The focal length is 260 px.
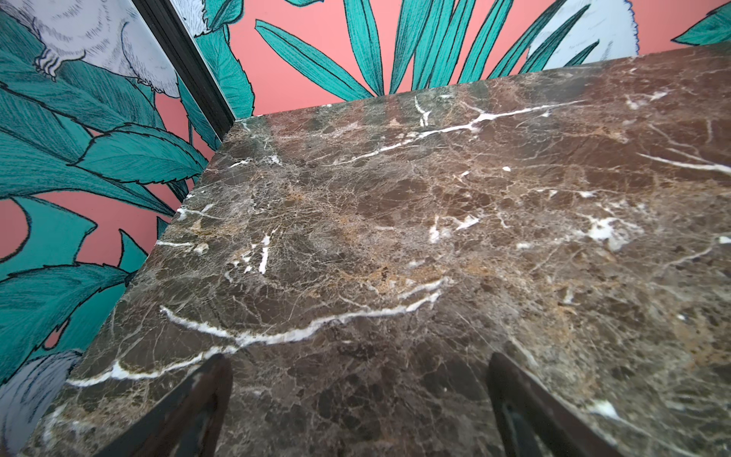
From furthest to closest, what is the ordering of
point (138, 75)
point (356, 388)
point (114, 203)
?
point (138, 75) > point (114, 203) > point (356, 388)

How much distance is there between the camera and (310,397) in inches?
6.12

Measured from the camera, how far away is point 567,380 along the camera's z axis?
136mm

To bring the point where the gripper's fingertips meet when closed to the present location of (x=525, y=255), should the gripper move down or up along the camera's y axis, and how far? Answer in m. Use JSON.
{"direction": "up", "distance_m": 0.027}

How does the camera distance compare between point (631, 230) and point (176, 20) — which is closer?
point (631, 230)

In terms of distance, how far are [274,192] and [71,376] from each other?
0.681 feet

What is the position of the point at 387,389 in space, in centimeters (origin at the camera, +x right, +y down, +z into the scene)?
(1.7, 9.3, 15.0)

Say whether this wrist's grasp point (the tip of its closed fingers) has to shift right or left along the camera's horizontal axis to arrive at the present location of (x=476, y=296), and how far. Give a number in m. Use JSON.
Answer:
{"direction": "right", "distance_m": 0.081}

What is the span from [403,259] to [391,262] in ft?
0.03

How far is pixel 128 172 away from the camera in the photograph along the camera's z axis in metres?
0.30

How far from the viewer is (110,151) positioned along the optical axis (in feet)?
0.93

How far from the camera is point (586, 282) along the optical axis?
165 millimetres

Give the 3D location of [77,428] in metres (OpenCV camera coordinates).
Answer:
(-0.185, 0.129, 0.169)

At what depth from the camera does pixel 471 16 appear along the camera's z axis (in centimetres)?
33.1

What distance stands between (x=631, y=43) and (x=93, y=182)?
0.67 meters

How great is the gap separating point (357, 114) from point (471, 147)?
0.526 feet

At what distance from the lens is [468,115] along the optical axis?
0.30 metres

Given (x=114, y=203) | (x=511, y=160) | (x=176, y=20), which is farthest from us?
(x=176, y=20)

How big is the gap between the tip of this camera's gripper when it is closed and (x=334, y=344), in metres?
0.08

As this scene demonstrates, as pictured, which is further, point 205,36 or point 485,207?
point 205,36

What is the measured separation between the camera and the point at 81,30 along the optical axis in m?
0.27

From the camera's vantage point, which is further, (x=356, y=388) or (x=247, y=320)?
(x=247, y=320)

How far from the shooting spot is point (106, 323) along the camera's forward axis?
0.22 meters

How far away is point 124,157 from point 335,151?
9.62 inches

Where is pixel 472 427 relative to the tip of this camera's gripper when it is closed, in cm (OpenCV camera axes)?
(6.0, 5.0, 3.9)

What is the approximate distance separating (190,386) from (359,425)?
0.341 ft

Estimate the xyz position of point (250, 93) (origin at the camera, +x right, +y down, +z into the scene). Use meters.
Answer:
(-0.176, -0.195, 0.422)
